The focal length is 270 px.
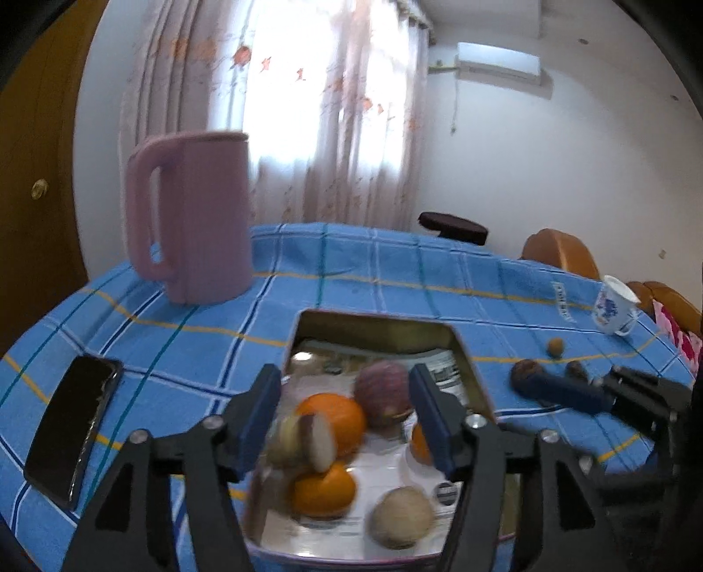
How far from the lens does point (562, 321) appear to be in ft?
1.180

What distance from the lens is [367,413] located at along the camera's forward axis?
17.1 cm

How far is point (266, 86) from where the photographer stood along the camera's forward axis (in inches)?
31.99

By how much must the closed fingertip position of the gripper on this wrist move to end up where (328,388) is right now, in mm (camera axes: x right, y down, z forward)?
(-12, 39, 86)

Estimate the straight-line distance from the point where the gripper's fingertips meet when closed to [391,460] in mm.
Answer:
88

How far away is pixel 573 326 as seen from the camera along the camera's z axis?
353mm

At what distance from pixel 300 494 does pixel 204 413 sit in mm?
103

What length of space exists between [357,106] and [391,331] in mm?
1550

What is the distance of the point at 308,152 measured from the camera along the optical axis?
3.945ft

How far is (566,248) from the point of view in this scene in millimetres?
1085

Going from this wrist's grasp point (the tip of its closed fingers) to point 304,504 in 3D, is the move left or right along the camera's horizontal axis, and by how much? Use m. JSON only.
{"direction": "left", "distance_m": 0.020}

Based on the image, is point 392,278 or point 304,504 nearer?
point 304,504

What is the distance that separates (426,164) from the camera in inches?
89.54

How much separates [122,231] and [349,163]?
1262mm

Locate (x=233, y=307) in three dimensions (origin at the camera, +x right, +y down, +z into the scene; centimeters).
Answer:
(-13.3, 0.8, 30.7)

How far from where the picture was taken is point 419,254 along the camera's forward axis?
42.1 centimetres

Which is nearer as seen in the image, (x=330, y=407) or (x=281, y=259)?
(x=330, y=407)

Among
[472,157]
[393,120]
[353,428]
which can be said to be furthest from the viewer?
[472,157]

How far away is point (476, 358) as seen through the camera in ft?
0.873

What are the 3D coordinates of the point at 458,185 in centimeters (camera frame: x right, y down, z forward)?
(109.0, -109.4, 221.3)

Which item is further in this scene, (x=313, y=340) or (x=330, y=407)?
(x=313, y=340)

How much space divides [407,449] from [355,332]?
118mm

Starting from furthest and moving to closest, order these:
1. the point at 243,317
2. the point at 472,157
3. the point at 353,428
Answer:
the point at 472,157 → the point at 243,317 → the point at 353,428

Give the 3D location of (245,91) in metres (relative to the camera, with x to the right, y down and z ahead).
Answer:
(-0.363, -0.775, 0.719)

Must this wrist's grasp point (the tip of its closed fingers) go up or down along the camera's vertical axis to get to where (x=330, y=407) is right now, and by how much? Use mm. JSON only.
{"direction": "down", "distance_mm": 32}

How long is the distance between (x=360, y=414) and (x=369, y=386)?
0.020 meters

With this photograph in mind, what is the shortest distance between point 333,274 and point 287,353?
0.228 metres
